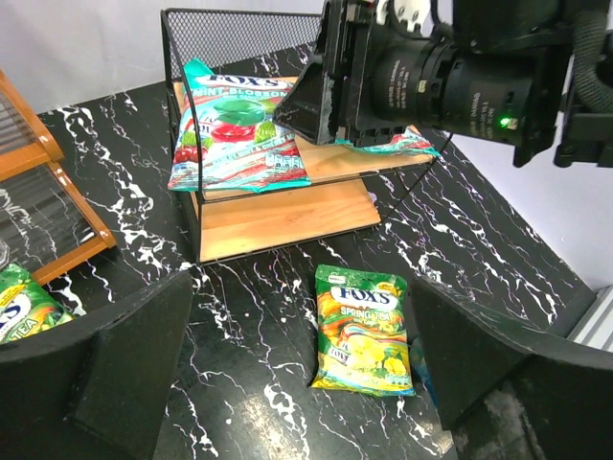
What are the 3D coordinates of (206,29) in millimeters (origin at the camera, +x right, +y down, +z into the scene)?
(-163, -329, 597)

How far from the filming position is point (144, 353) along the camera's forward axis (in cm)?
10.3

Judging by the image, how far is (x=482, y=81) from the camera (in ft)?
0.694

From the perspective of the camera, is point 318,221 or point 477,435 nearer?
point 477,435

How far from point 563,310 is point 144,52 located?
2.631ft

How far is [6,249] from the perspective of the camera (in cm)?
43.0

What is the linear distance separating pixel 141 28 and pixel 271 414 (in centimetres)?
55.0

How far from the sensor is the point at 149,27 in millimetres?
534

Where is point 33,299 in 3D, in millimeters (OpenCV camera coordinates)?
(-292, 70, 392)

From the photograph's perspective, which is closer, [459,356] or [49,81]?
[459,356]

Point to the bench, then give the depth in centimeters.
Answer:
(240, 403), 43.7 centimeters

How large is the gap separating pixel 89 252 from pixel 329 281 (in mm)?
305

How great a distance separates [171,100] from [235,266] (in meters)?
0.224

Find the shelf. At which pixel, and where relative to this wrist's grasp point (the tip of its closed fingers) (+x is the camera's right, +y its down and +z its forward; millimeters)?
[288, 216], offset (-26, -45, 404)

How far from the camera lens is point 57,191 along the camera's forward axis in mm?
482

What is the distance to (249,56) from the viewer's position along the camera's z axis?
707 millimetres

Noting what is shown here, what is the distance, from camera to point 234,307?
48.6 cm

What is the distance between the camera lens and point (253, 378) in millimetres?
453

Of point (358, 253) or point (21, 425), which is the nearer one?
point (21, 425)
